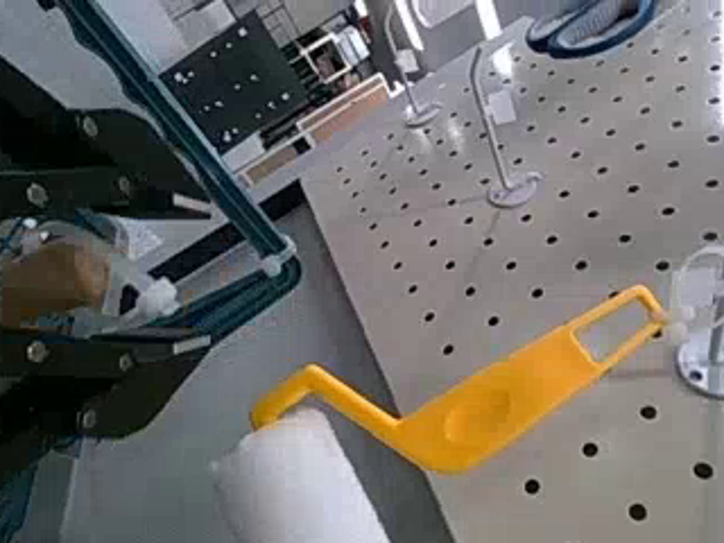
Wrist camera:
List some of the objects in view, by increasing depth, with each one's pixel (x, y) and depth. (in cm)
yellow paint roller: [469, 424], 15.2 cm
white metal hook stand: [512, 191], 33.5 cm
white metal hook stand: [417, 116], 46.8 cm

